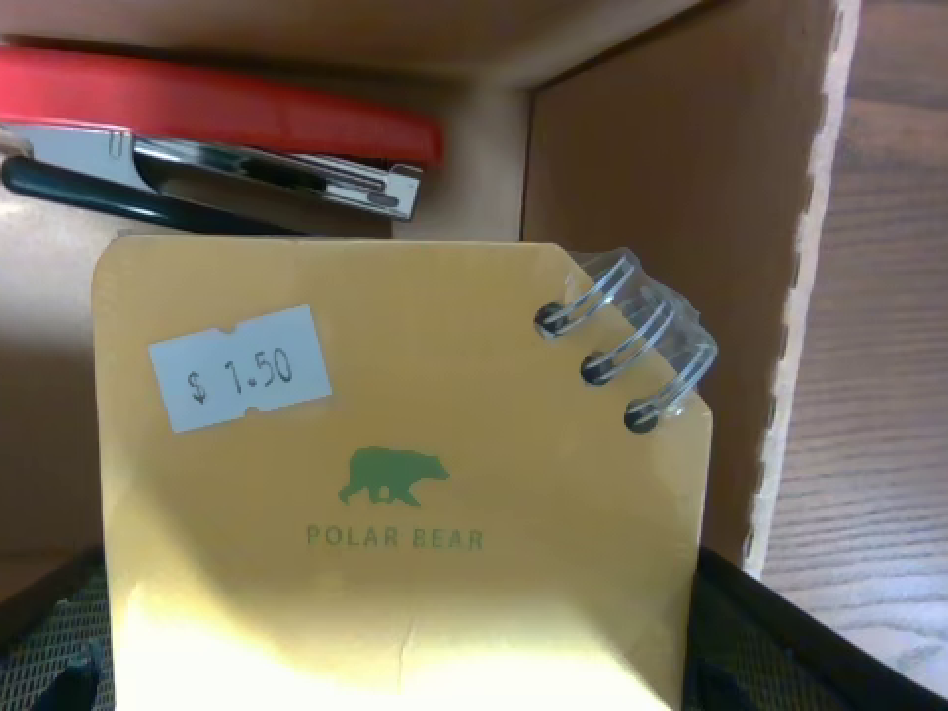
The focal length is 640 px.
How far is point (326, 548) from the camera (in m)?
0.08
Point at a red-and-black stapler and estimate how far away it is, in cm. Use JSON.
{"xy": [101, 111], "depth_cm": 13.2}
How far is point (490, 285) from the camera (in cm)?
7.8
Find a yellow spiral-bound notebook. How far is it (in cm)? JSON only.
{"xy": [403, 463], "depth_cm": 8.0}
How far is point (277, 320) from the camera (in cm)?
7.8
